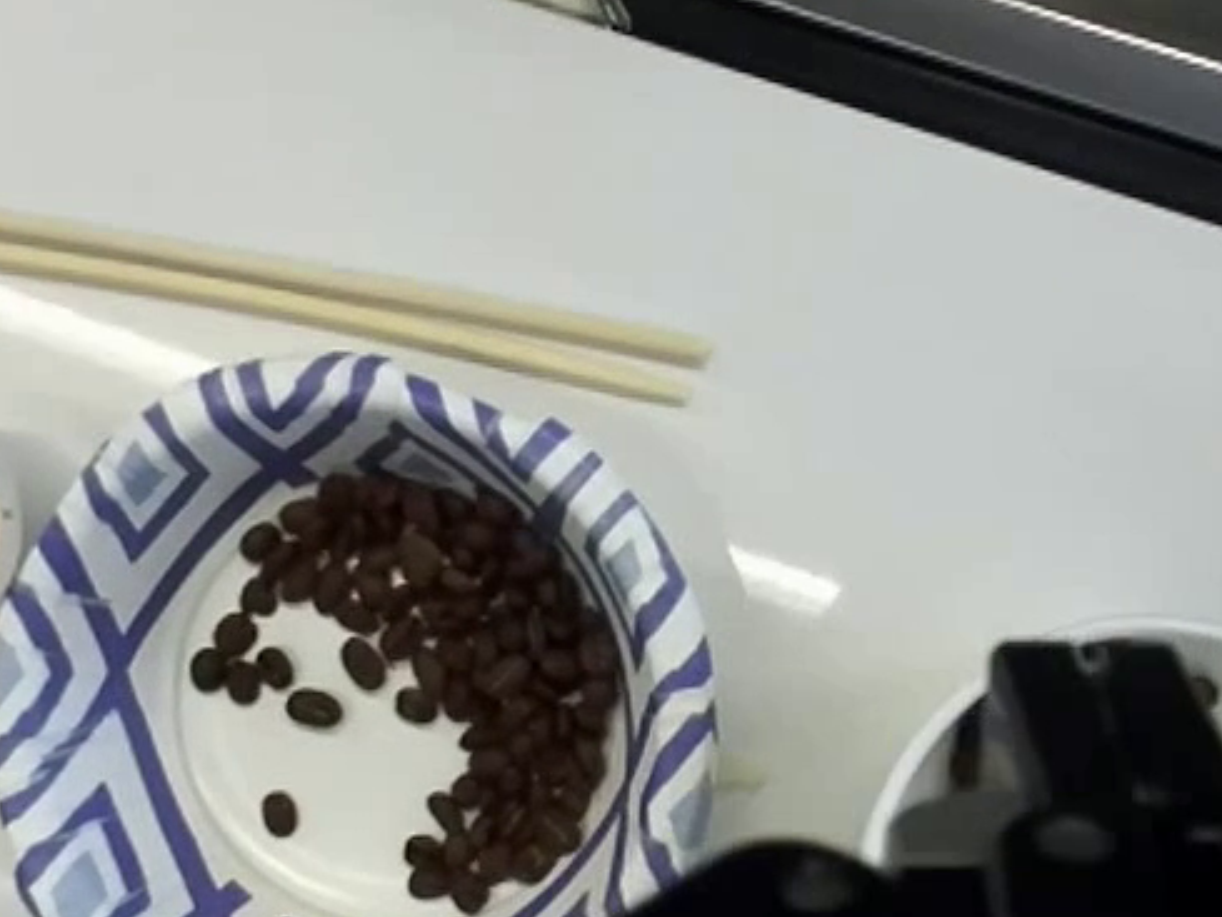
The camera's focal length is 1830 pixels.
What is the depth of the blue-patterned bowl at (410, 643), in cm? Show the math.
True size: about 15.2 cm
Endpoints: (17, 884), (638, 505)
Size in pixels = sqrt((638 - 17)^2 + (884 - 505)^2) = 728 px
Depth = focal length * true size / size in pixels = 1830 * 15.2 / 728 = 38.2 cm
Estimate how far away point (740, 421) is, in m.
0.395
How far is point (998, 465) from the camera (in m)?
0.390
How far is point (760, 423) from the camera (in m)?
0.395
